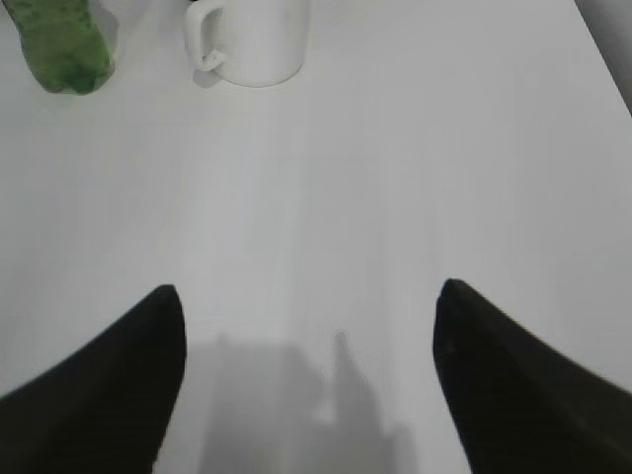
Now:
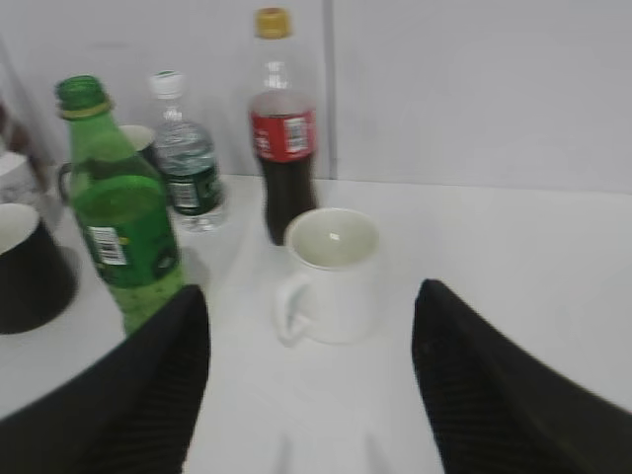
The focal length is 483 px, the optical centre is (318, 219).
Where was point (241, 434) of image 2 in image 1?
[160, 151]
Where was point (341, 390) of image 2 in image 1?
[258, 119]
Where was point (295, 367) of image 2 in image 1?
[213, 101]
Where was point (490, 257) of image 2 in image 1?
[408, 16]
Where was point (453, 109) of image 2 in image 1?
out of view
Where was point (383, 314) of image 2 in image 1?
[301, 61]
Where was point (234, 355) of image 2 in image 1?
[149, 91]
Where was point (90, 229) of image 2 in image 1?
out of view
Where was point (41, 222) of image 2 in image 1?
out of view
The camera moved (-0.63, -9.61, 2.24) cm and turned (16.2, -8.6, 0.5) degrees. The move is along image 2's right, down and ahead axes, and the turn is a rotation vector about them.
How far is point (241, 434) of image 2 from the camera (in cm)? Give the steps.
Match in image 1: (160, 151)
Lens distortion: small
Corrected for the turn = (160, 151) rotated by (-16.2, 8.6, -0.5) degrees = (237, 290)
Shift in y = 290 − 434 = -144 px
Pixels from centre = 290 − 219 = 71 px
Depth = (focal length × move down − pixels from centre × move ahead) / shift = (483 × (-9.61) − 71 × 2.24) / (-144) = (-4641.63 − 159.04) / (-144) = -4800.67 / (-144) = 33.3 cm
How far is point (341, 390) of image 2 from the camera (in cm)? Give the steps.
Match in image 1: (258, 119)
Lens distortion: small
Corrected for the turn = (258, 119) rotated by (-16.2, 8.6, -0.5) degrees = (331, 258)
Shift in y = 258 − 390 = -132 px
Pixels from centre = 258 − 219 = 39 px
Depth = (focal length × move down − pixels from centre × move ahead) / shift = (483 × (-9.61) − 39 × 2.24) / (-132) = (-4641.63 − 87.36) / (-132) = -4728.99 / (-132) = 35.8 cm
